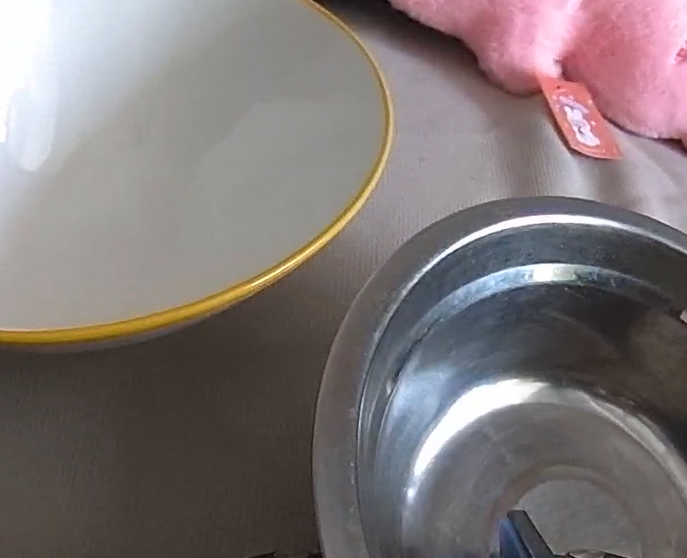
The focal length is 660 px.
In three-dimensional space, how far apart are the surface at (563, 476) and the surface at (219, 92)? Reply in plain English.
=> Roughly 153 millimetres.
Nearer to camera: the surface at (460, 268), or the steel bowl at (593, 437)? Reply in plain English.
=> It's the surface at (460, 268).
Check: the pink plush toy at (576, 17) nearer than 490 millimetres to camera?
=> yes
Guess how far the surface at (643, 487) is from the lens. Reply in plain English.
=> About 167 millimetres from the camera.
